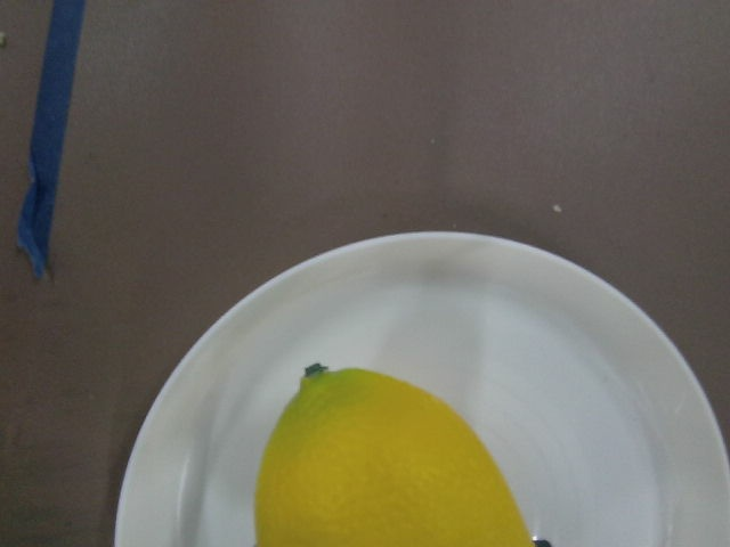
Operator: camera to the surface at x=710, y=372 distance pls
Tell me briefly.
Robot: Somewhere near 182 millimetres.
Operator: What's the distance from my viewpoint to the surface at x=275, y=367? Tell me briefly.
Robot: Depth: 167 millimetres.
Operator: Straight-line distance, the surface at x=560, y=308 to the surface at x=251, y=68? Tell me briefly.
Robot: About 125 millimetres apart.
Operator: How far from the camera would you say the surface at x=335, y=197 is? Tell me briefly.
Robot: The surface at x=335, y=197 sits about 172 millimetres away.
